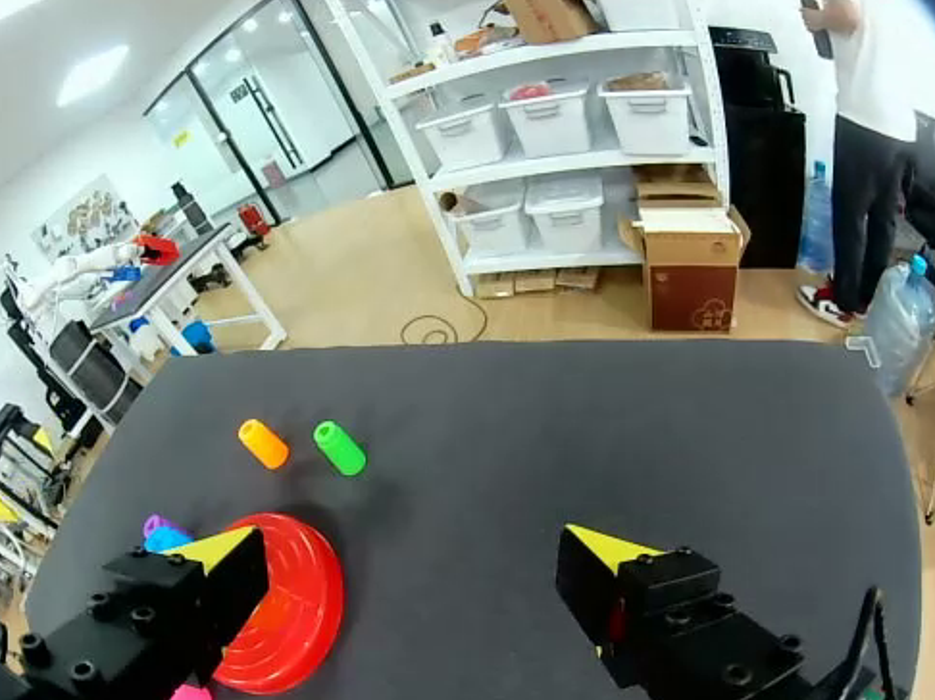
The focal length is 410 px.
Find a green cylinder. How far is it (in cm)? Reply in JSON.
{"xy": [329, 437], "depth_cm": 35.8}
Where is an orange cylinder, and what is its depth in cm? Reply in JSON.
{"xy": [258, 437], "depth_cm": 40.6}
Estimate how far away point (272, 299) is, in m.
2.735
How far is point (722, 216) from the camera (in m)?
0.996
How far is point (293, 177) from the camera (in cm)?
415.5
